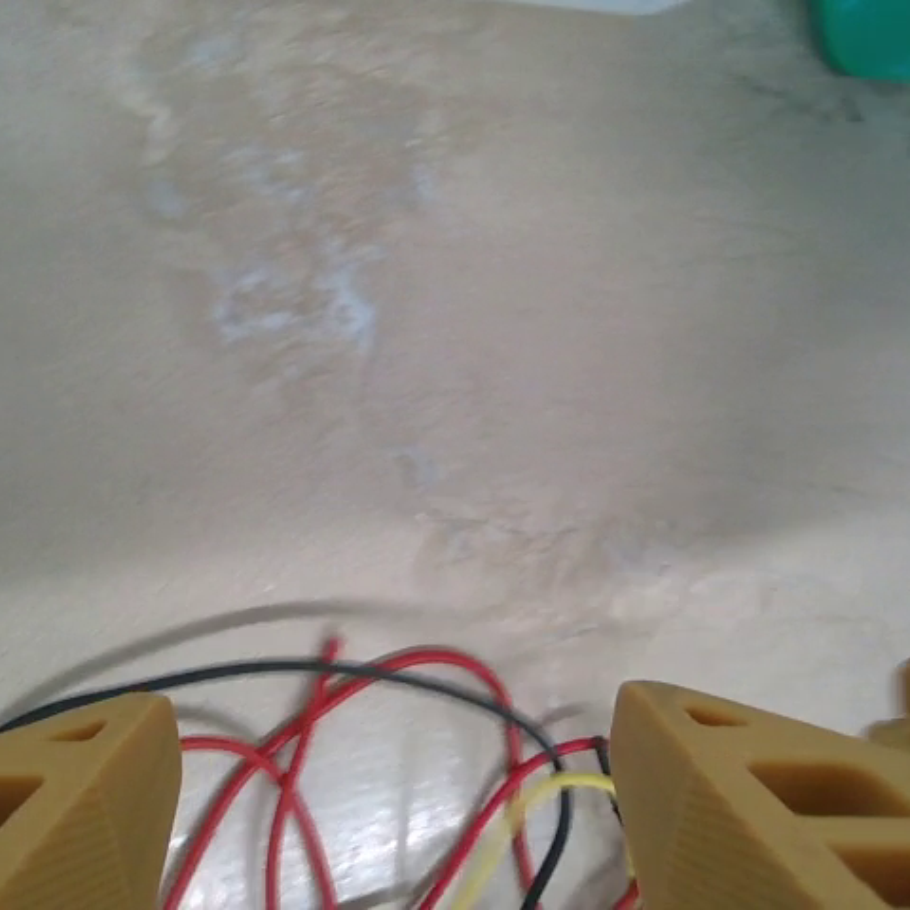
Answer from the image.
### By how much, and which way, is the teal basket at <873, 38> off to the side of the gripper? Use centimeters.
Right 16.7 cm.

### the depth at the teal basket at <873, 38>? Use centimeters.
25.2 cm.

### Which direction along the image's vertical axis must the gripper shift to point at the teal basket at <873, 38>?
Up.

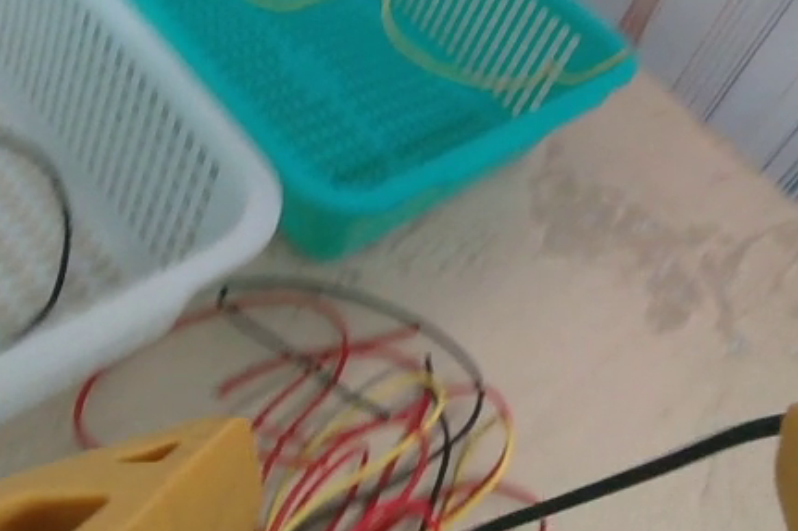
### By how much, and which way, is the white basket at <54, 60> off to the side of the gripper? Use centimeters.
Left 24.7 cm.

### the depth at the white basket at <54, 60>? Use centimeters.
38.7 cm.

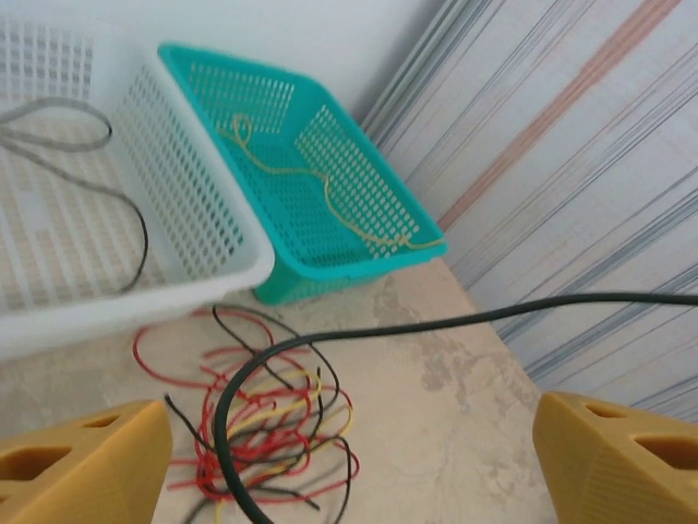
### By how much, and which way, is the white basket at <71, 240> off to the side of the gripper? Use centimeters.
Left 24.5 cm.

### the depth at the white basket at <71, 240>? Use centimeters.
37.4 cm.

